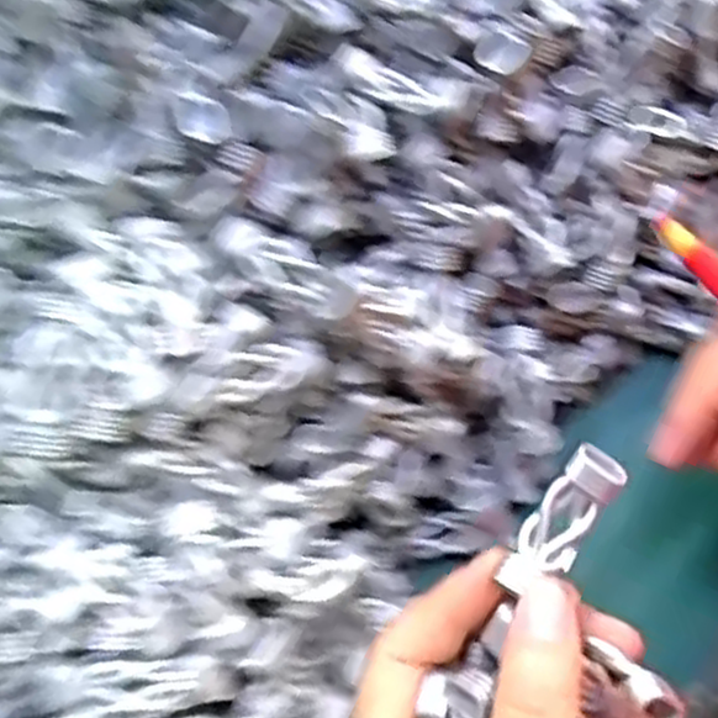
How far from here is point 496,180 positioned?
323mm

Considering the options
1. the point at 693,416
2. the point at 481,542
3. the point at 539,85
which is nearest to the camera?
the point at 693,416

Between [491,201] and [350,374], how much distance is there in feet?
0.256

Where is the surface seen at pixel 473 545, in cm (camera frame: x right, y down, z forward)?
(4.4, 6.9, 35.2)

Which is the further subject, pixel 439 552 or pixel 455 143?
pixel 439 552

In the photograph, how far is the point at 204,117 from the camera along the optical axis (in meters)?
0.293

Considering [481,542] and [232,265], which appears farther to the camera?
[481,542]

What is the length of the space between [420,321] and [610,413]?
0.364ft

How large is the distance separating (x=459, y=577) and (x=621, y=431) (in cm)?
14.3

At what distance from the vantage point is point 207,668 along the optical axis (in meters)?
0.297

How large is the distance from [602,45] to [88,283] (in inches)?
7.81

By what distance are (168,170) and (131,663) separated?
14.7 centimetres

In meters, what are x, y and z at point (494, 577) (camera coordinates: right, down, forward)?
(0.037, 0.058, 0.255)

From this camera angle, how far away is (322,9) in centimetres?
30.3

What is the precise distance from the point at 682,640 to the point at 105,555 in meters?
0.219

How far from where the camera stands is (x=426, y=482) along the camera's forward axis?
0.343 m

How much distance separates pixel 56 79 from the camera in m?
0.316

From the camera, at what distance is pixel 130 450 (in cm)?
28.8

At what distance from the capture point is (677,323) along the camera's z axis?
0.360m

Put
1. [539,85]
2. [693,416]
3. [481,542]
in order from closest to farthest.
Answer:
[693,416] < [539,85] < [481,542]

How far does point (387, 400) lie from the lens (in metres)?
0.322

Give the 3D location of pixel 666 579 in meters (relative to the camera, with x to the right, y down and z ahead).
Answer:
(0.124, 0.088, 0.369)
